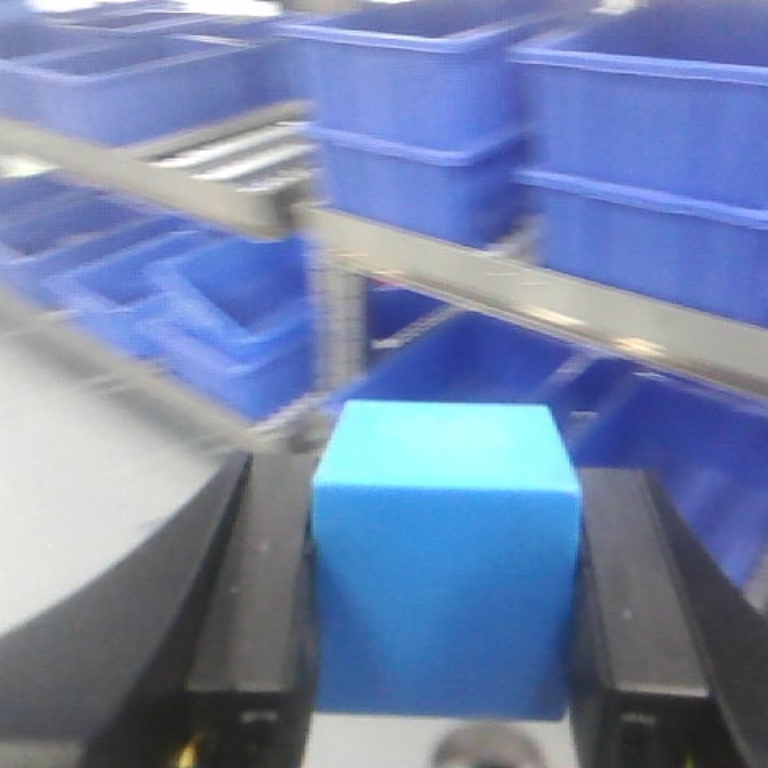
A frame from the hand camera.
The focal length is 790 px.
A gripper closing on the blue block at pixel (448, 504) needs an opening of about 3.2 centimetres.
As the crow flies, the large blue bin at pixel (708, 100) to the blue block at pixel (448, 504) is 92.4 centimetres.
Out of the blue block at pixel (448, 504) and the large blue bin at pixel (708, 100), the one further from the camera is the large blue bin.
